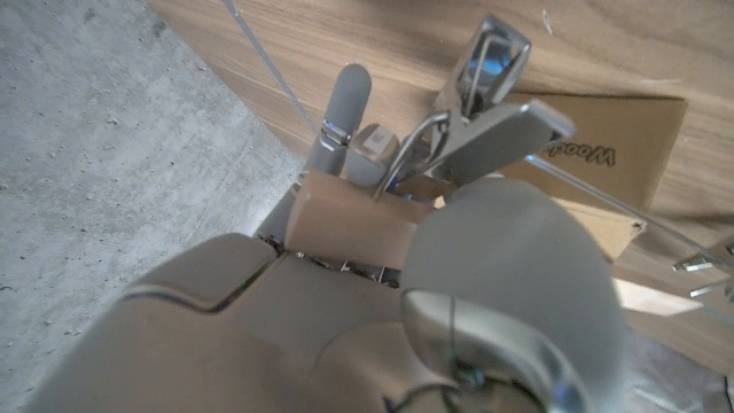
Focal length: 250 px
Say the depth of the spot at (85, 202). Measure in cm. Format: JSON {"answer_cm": 41.1}
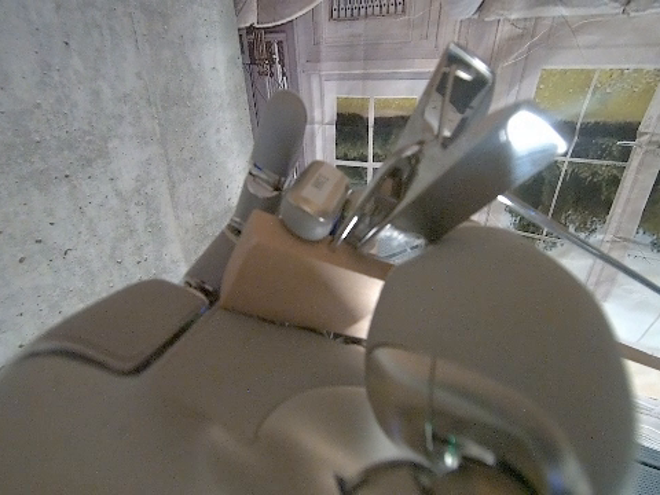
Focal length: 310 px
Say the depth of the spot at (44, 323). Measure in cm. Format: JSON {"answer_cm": 44.7}
